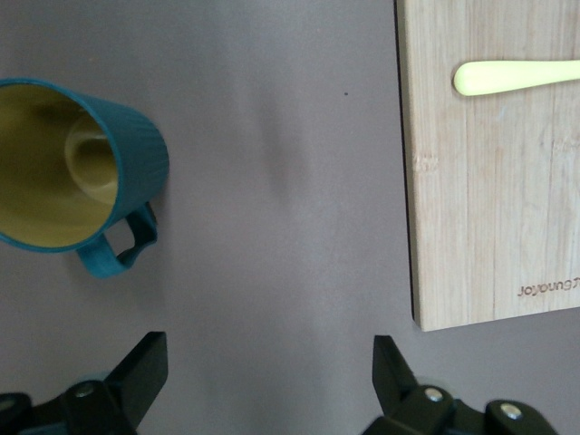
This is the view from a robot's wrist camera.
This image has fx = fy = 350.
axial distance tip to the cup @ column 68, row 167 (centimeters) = 9.4
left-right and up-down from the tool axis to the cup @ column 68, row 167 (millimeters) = 151 to the left, then 93 up
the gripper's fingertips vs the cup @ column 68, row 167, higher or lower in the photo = lower
